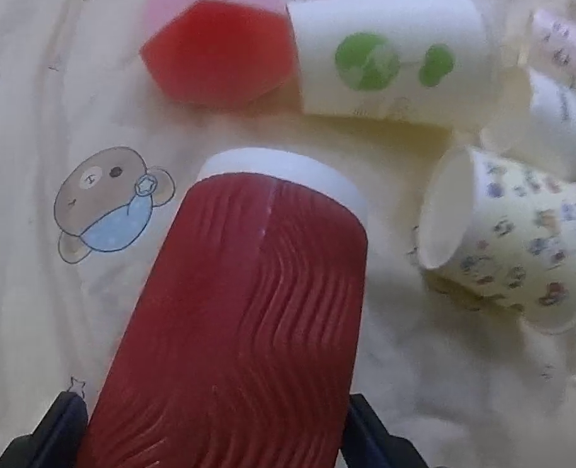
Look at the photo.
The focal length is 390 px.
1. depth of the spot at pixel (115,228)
It's 15.1 centimetres away.
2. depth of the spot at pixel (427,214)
It's 16.1 centimetres away.
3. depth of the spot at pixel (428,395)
It's 15.0 centimetres away.
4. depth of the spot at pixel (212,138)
It's 16.8 centimetres away.
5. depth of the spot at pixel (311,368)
It's 9.0 centimetres away.
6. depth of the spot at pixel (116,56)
It's 17.5 centimetres away.
